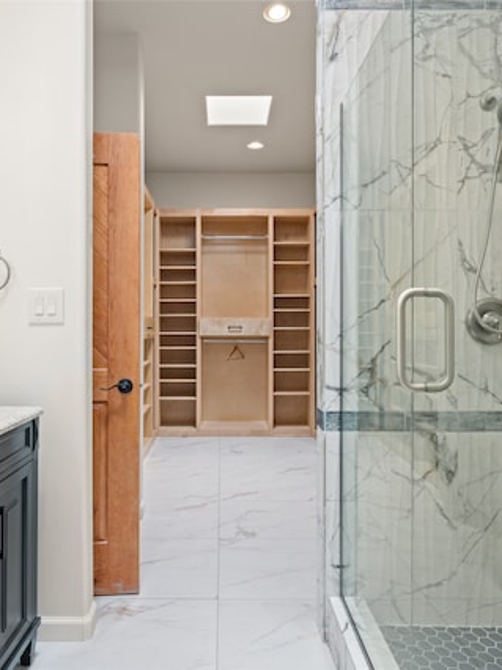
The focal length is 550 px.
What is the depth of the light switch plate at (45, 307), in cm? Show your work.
Opposite edges: (45, 287), (45, 326)
Real size: about 14.0 cm
Size in the image = 326 - 287 = 39 px
Depth = focal length * real size / size in the image = 550 * 14.0 / 39 = 197.4 cm
